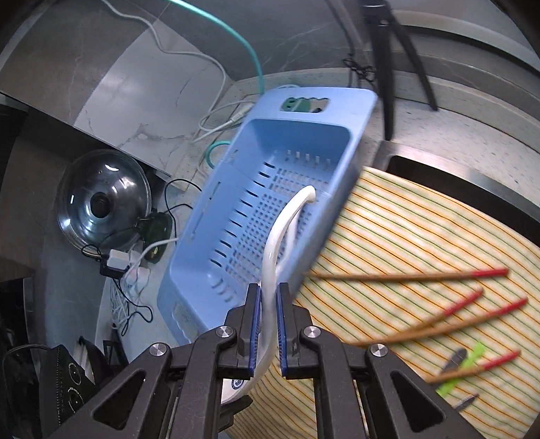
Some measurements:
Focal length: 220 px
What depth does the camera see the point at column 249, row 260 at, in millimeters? 302 millimeters
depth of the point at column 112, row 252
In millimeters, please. 416 millimeters
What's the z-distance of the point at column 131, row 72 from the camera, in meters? 0.296 meters
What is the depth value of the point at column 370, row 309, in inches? 6.7 inches
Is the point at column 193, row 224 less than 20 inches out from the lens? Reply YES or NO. YES
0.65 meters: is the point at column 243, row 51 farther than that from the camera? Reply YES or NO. NO
